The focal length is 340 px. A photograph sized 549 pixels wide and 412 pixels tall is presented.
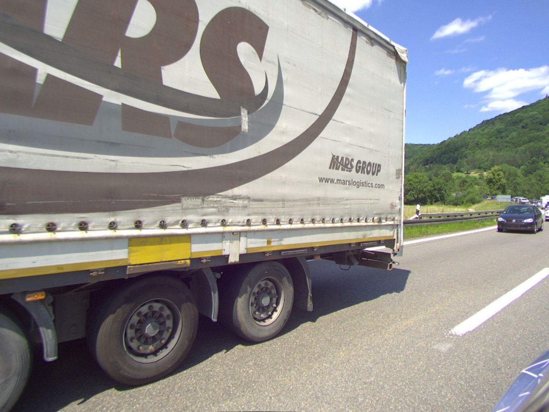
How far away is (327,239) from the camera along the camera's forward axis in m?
4.34

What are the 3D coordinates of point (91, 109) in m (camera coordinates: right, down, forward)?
(-1.31, -0.67, 2.38)

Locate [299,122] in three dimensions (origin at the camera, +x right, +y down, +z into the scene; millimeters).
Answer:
(279, -922, 3915)

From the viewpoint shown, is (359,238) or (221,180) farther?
(359,238)

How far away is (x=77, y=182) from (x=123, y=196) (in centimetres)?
32

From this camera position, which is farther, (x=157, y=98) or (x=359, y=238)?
(x=359, y=238)

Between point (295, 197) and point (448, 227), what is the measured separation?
1620cm

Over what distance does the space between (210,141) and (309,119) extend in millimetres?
1462

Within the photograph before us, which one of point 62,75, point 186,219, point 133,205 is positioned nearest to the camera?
point 62,75

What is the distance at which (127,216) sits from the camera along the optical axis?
2592 millimetres

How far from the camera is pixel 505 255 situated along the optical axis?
1012 cm

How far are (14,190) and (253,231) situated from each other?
2.02 metres

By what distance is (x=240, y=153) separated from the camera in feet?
10.7

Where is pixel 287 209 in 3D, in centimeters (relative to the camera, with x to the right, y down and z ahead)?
(14, 3, 381)

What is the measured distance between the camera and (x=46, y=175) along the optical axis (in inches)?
86.6

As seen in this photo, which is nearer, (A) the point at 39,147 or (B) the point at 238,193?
(A) the point at 39,147

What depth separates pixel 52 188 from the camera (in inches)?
87.5

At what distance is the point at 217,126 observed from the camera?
3122 mm

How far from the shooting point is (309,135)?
4.06 metres

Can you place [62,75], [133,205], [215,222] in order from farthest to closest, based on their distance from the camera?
[215,222]
[133,205]
[62,75]

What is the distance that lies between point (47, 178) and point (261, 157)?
1.94m

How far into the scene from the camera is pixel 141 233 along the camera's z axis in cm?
265

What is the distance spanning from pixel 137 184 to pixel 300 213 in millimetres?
1917
